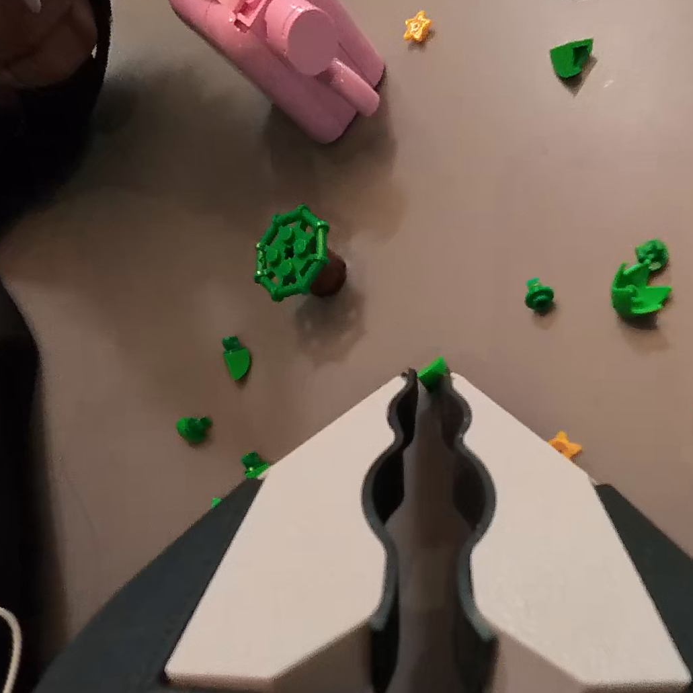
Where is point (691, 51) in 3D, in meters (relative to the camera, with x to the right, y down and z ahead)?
(0.090, -0.074, 0.138)

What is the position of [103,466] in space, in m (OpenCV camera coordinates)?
(-0.098, 0.054, 0.241)

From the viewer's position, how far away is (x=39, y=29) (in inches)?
9.01

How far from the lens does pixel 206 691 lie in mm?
61

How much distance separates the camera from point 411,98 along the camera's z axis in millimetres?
190

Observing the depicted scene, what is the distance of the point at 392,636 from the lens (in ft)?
0.23

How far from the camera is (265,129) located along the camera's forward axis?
0.755ft

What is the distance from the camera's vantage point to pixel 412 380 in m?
0.13

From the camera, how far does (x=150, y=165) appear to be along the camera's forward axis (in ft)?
0.89

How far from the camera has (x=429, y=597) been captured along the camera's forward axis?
0.460 ft

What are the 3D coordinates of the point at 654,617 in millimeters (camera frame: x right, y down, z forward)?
(40, 36, 61)

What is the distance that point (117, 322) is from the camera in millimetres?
259
